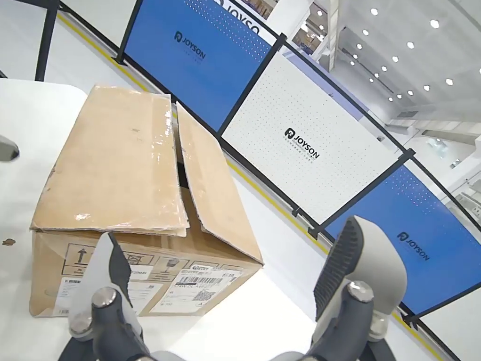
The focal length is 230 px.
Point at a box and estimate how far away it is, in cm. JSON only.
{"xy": [134, 177], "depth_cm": 22.5}
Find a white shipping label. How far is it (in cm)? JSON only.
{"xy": [193, 290], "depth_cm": 28.9}
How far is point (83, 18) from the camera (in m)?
2.416
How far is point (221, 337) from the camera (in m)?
0.363
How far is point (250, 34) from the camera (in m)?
1.974
